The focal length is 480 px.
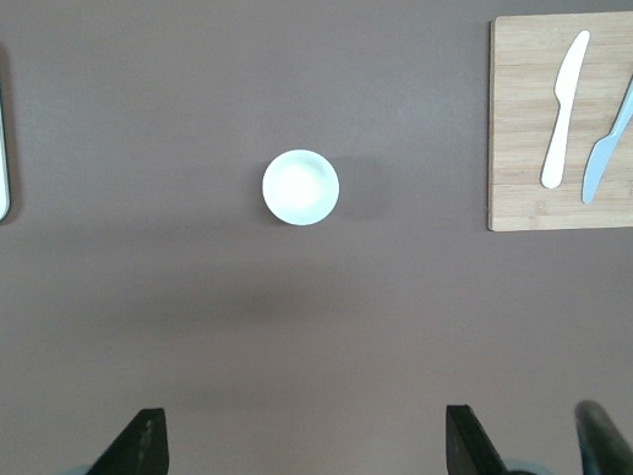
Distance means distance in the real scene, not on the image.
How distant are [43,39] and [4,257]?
261 millimetres

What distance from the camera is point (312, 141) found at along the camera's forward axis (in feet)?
1.81

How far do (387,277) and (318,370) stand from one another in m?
0.15

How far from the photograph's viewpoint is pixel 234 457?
61.6cm

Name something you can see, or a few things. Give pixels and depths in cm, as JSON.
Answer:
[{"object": "wooden cutting board", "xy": [518, 129], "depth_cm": 52.5}]

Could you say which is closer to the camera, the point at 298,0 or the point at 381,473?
the point at 298,0

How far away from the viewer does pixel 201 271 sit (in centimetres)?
57.9

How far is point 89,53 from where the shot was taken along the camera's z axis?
544mm

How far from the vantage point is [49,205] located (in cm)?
57.4

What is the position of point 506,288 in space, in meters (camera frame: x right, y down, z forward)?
(0.232, 0.062, 0.567)

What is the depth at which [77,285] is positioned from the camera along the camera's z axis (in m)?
0.59

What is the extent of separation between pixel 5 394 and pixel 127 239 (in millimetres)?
264

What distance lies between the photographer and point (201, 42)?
538 mm

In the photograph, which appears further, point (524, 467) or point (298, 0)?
point (524, 467)

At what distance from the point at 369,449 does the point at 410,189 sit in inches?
13.36

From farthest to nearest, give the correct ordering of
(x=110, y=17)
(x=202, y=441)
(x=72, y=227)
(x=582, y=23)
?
(x=202, y=441) > (x=72, y=227) > (x=110, y=17) > (x=582, y=23)

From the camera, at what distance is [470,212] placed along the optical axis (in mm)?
556

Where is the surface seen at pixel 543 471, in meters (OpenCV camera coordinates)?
(0.298, 0.308, 0.603)
